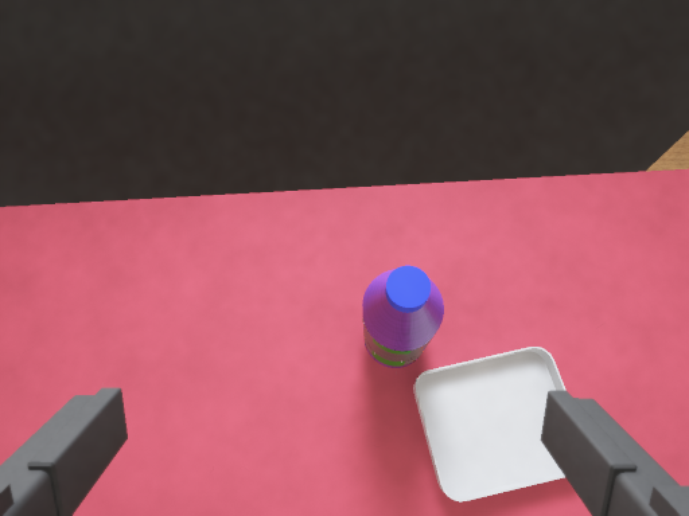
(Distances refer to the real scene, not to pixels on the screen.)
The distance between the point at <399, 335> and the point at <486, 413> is 6 inches.
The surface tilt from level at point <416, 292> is 0 degrees.
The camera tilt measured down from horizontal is 68 degrees.
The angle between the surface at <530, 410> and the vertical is 90 degrees.
